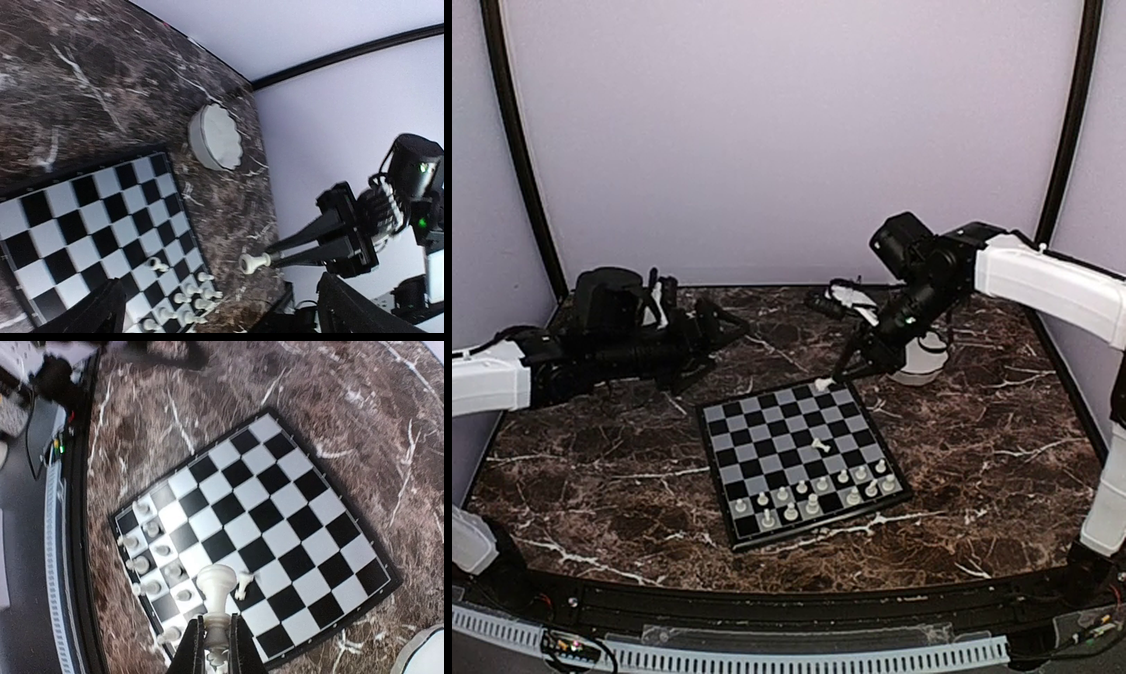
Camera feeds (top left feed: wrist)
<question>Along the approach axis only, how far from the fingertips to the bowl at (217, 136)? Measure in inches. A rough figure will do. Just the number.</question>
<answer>16</answer>
